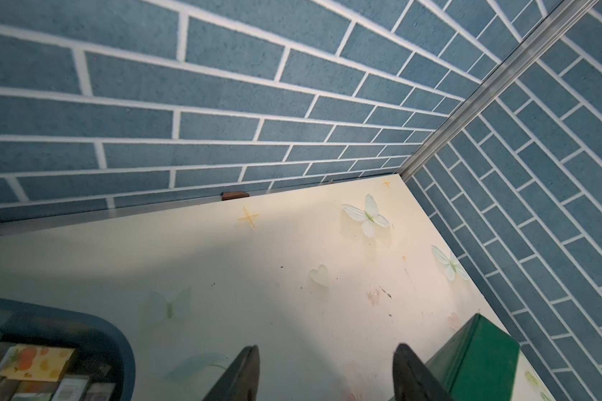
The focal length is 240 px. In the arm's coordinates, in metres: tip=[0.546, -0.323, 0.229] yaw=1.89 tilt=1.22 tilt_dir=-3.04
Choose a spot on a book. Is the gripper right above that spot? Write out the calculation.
Book: at (104, 390)
Where the gripper would land: (220, 396)
Gap right in the image ~ -0.093 m
Gap up in the image ~ 0.000 m
Image right, in the arm's axes = (cos(yaw), sin(yaw)) = (cos(1.89), sin(1.89)) = (-0.314, 0.949)
Image up, in the arm's axes = (-sin(yaw), cos(yaw)) = (-0.949, -0.314)
Move = gap right * image right + gap up * image up = -0.093 * (-0.314, 0.949) + 0.000 * (-0.949, -0.314) = (0.029, -0.088) m
Goal = tip + move = (0.546, -0.323) + (0.029, -0.088) = (0.575, -0.411) m
Length of the move = sqrt(0.029**2 + (-0.088)**2) = 0.093 m
Lined up (within 0.02 m)? 0.093 >= 0.02, so no
